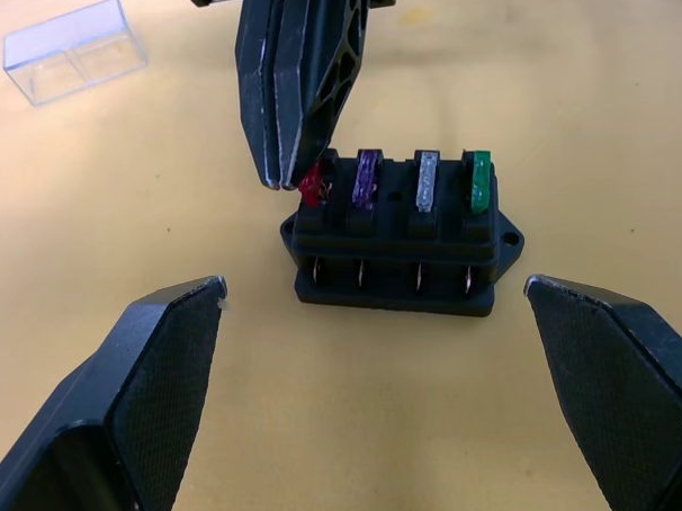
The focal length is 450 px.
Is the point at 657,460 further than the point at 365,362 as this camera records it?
No

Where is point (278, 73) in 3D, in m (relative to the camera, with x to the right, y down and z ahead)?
(-0.015, -0.043, 0.104)

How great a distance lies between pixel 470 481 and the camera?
114 mm

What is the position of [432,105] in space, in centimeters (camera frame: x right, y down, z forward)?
(4.0, -6.6, 19.4)

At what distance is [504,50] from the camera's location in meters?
0.207

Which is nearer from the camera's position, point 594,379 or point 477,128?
point 594,379

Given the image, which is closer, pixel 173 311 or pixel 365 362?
pixel 173 311

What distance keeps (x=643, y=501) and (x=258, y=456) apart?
0.092 meters

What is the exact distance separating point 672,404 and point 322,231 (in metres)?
0.094

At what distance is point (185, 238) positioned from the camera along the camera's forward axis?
0.170 meters

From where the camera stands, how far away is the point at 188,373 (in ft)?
0.259

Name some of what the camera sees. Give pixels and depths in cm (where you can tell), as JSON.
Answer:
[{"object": "small clear plastic cover", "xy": [75, 50]}, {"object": "fuse box", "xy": [401, 248], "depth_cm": 13.1}]

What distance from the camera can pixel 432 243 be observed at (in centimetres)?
12.8

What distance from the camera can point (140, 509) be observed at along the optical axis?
63 mm

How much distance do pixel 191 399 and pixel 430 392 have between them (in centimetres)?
7.5

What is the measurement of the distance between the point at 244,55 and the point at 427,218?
65 mm

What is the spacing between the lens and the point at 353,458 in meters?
0.122

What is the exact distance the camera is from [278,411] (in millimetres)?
131
